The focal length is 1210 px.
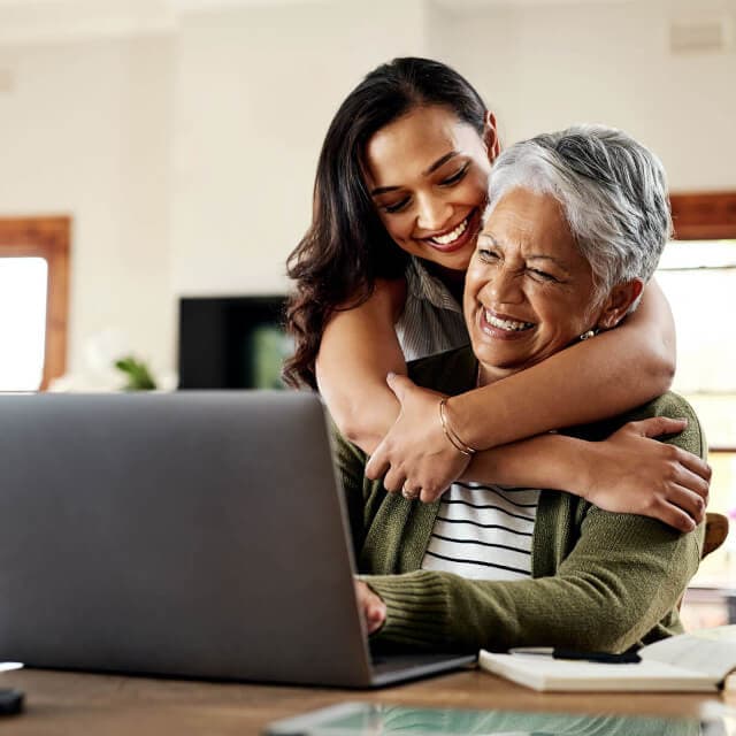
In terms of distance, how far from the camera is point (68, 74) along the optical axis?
6449 mm

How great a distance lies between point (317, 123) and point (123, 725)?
5071mm

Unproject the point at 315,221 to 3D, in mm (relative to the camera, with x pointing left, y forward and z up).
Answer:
(91, 2107, 255)

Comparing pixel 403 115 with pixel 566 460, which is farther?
pixel 403 115

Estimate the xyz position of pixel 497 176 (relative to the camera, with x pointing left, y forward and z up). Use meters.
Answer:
(-0.18, 1.72, 0.27)

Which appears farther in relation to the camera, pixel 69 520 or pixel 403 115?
pixel 403 115

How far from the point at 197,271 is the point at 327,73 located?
3.76ft

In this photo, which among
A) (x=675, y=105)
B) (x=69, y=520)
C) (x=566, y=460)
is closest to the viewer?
(x=69, y=520)

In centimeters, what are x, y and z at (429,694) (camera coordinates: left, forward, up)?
(-5, 106, -29)

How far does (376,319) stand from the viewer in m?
1.97

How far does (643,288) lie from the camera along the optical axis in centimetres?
177

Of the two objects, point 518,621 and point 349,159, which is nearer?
point 518,621

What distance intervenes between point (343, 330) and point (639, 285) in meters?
0.48

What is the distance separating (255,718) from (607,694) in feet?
1.05

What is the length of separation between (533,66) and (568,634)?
4843 mm

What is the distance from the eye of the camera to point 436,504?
1.70 m

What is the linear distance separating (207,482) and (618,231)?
808 mm

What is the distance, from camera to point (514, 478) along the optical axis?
5.25ft

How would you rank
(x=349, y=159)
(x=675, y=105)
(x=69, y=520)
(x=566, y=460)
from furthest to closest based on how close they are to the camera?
(x=675, y=105)
(x=349, y=159)
(x=566, y=460)
(x=69, y=520)

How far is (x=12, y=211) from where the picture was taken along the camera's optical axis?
6.43m

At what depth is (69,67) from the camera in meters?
6.45

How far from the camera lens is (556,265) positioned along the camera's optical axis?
1.65 metres

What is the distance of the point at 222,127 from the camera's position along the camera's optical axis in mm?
5926
